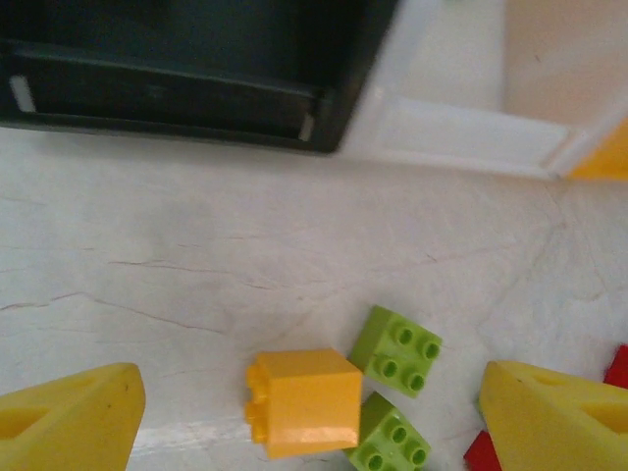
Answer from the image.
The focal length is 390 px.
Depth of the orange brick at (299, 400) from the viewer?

The camera is separated from the orange brick at (299, 400) by 0.149 metres.

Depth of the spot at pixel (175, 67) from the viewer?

The camera is separated from the spot at pixel (175, 67) by 0.119 metres.

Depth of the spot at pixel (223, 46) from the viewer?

The camera is separated from the spot at pixel (223, 46) by 0.165 metres.

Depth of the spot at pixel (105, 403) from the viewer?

The camera is separated from the spot at pixel (105, 403) by 0.077 metres.

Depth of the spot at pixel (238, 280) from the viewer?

The camera is separated from the spot at pixel (238, 280) by 0.172 metres.

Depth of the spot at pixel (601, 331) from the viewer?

The camera is separated from the spot at pixel (601, 331) by 0.247 metres.

